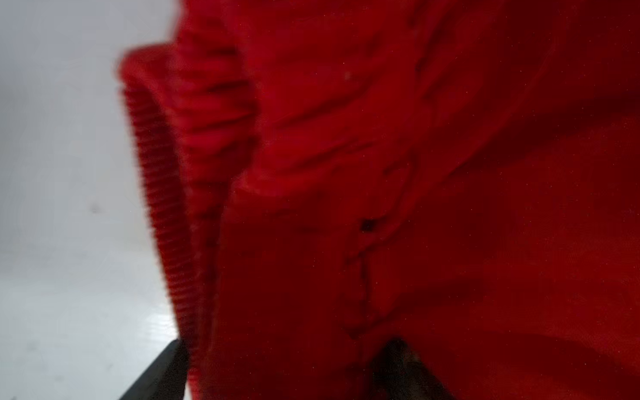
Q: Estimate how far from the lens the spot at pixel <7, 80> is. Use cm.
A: 10.9
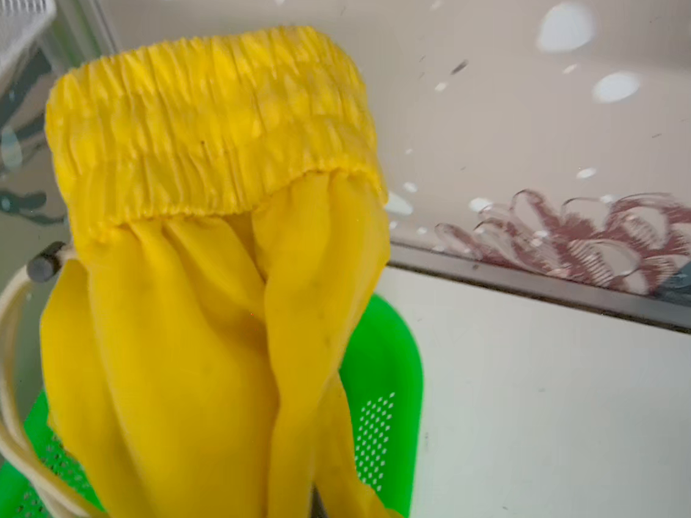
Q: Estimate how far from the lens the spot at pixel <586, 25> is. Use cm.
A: 28.5
